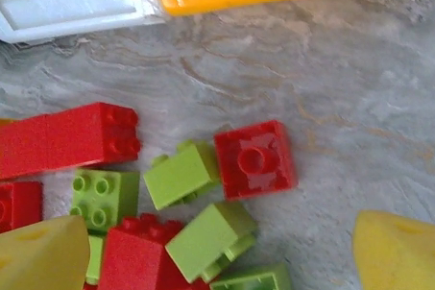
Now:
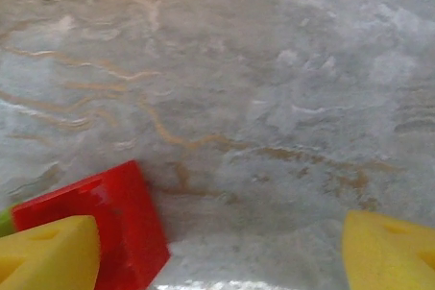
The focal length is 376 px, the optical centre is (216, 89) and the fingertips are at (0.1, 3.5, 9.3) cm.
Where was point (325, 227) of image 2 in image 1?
[401, 181]
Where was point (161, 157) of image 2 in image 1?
[299, 126]
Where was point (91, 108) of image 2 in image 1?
[257, 91]
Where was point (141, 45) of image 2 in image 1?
[295, 58]
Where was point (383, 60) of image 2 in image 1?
out of view
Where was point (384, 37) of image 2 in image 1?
out of view
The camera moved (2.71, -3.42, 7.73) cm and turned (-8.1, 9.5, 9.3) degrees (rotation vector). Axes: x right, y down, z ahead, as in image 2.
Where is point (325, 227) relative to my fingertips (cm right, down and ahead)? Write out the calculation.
Match in image 1: (401, 181)
Lens distortion: small
Without the rotation = (401, 181) rotated by (8.1, -9.5, -9.3) degrees = (333, 99)
Disparity in y = 99 - 227 = -128 px
Pixels from centre = 99 - 89 = 10 px
Depth = (focal length × move down - pixels from centre × move ahead) / disparity = (376 × (-3.42) - 10 × 7.73) / (-128) = (-1285.92 - 77.3) / (-128) = -1363.22 / (-128) = 10.7 cm
Right of the camera = (x - centre x) × depth / focal length = (325 - 216) × 10.7 / 376 = 3.1 cm
Down from the camera = (y - centre y) × depth / focal length = (227 - 89) × 10.7 / 376 = 3.9 cm
From the fingertips = (right, down, depth) - fingertips = (3.1, 3.9, 10.7) - (0.1, 3.5, 9.3) = (3.0, 0.4, 1.4) cm
Between the fingers? maybe
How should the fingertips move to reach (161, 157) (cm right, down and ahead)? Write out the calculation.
Match in image 1: (299, 126)
Lens distortion: small
Without the rotation = (299, 126) rotated by (8.1, -9.5, -9.3) degrees = (236, 64)
Disparity in y = 64 - 157 = -93 px
Pixels from centre = 64 - 89 = -25 px
Depth = (focal length × move down - pixels from centre × move ahead) / disparity = (376 × (-3.42) - (-25) × 7.73) / (-93) = (-1285.92 - (-193.25)) / (-93) = -1092.67 / (-93) = 11.7 cm
Right of the camera = (x - centre x) × depth / focal length = (161 - 216) × 11.7 / 376 = -1.7 cm
Down from the camera = (y - centre y) × depth / focal length = (157 - 89) × 11.7 / 376 = 2.1 cm
From the fingertips = (right, down, depth) - fingertips = (-1.7, 2.1, 11.7) - (0.1, 3.5, 9.3) = (-1.8, -1.4, 2.4) cm
Between the fingers? no
